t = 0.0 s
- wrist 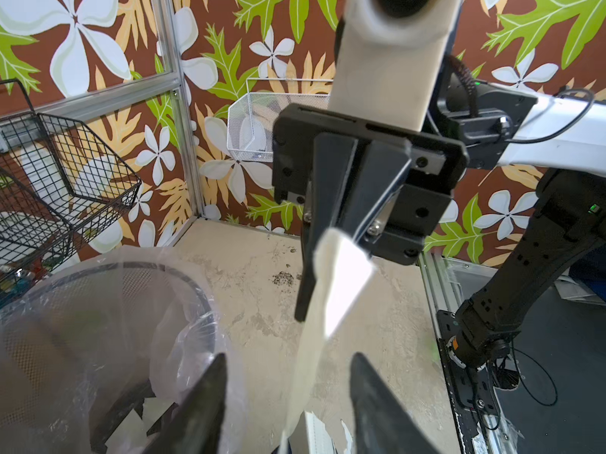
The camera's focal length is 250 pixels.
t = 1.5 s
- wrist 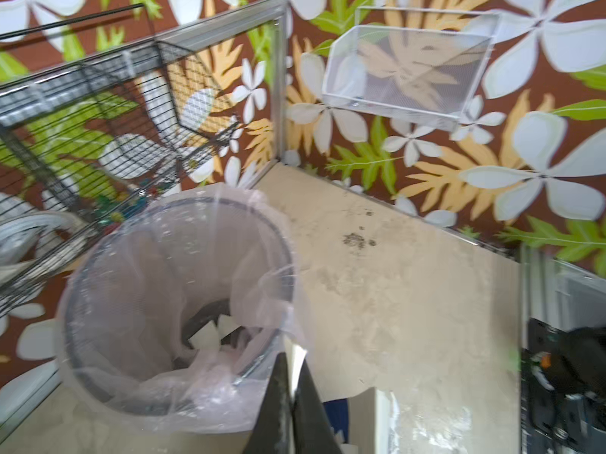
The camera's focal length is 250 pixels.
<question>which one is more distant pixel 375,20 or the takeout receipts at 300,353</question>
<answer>pixel 375,20</answer>
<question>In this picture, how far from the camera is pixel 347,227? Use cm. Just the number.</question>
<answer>68.8</answer>
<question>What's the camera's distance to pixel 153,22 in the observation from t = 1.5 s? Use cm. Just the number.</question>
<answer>37.0</answer>
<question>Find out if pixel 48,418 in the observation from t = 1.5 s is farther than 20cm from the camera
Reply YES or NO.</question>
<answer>YES</answer>
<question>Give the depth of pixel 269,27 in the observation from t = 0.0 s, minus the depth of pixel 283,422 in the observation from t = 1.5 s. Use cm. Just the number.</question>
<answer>48.0</answer>
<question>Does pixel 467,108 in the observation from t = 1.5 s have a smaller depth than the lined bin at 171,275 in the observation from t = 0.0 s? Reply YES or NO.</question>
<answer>NO</answer>
